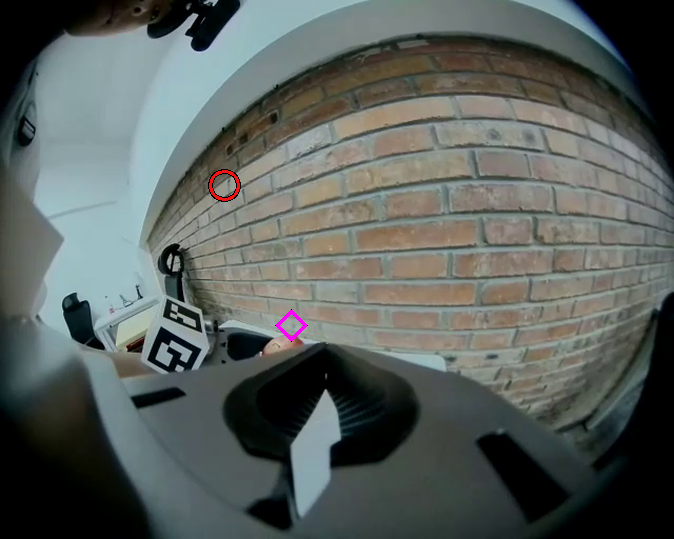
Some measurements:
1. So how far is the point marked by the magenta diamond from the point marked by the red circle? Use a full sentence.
Measured in 3D, the distance from the point marked by the magenta diamond to the point marked by the red circle is 19.3 inches.
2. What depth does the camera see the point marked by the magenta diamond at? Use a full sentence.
From the lens, the point marked by the magenta diamond is about 18.1 inches away.
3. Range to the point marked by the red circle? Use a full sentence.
The range from the camera to the point marked by the red circle is 16.2 inches.
